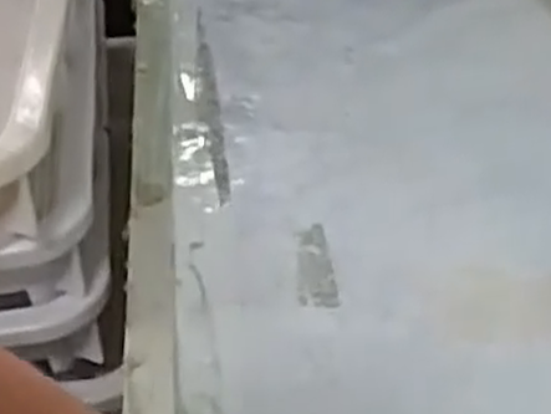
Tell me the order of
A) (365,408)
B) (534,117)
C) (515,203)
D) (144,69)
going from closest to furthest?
1. (365,408)
2. (515,203)
3. (534,117)
4. (144,69)

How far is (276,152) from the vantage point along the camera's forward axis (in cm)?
64.3

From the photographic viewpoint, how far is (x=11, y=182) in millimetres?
519

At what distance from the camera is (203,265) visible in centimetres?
55.8

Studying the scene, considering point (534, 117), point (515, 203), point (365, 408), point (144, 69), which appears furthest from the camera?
point (144, 69)

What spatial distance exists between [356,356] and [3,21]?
17.86 inches

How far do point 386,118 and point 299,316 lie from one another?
213 millimetres

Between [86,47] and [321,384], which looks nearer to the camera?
[321,384]

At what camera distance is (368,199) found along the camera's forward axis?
597mm

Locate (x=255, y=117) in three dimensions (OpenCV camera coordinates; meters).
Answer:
(-0.014, -0.062, 0.680)

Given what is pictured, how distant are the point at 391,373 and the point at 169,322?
0.12 metres

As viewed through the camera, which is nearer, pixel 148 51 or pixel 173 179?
pixel 173 179

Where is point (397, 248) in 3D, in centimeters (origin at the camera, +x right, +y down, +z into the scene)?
(7.1, 2.4, 56.6)

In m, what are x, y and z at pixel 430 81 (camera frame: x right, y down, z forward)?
(0.114, -0.092, 0.716)

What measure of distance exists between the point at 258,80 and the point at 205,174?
128 millimetres

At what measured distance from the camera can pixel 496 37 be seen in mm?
757

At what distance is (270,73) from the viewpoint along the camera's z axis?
2.410 feet

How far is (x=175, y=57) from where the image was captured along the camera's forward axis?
2.509ft

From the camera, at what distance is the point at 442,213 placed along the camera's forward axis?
58.6 cm

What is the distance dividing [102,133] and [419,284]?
0.34 metres

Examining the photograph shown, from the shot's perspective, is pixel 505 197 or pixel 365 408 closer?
pixel 365 408

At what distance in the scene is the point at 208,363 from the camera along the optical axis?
0.49 m

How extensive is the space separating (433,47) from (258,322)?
336 millimetres
